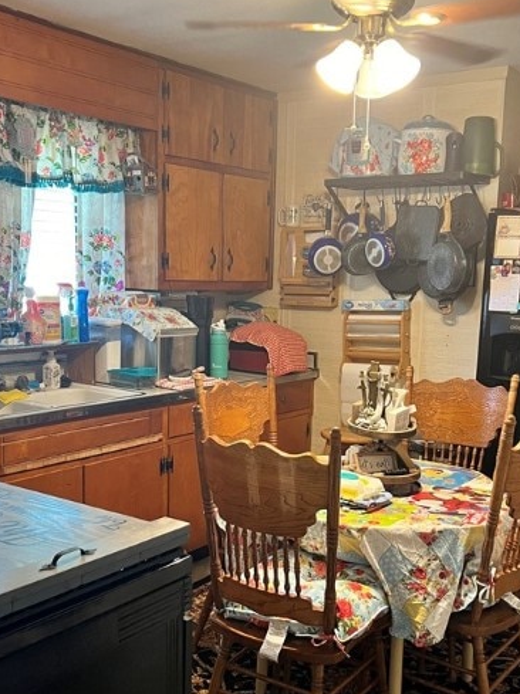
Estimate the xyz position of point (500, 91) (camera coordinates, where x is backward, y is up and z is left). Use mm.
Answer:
(-4120, 1263, -1196)

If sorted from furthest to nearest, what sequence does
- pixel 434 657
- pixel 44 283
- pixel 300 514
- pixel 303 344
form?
pixel 303 344 → pixel 44 283 → pixel 434 657 → pixel 300 514

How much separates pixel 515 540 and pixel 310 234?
2745 millimetres

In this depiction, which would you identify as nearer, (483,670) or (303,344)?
(483,670)

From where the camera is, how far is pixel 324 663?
2.18m

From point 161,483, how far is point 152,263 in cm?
113

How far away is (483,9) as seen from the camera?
8.97ft

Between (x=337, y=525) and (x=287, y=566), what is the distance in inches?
7.9

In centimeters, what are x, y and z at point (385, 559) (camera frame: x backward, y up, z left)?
(-226, -61, -36)

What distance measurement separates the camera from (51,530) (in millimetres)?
1507

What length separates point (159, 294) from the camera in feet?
14.2

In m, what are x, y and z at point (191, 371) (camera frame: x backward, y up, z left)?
(-4.11, -0.13, 0.35)

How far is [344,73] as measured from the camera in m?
2.52

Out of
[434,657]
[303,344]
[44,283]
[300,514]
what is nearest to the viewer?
[300,514]

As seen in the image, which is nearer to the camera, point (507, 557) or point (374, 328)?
point (507, 557)

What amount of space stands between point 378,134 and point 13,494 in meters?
3.28

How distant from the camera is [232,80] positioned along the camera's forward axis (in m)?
4.47

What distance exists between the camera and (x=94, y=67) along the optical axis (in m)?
3.72

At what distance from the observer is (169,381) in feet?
12.9

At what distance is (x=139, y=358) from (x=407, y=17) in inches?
79.6

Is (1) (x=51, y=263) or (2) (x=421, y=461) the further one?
(1) (x=51, y=263)

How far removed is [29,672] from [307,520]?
3.12ft

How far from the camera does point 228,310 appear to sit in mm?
4887
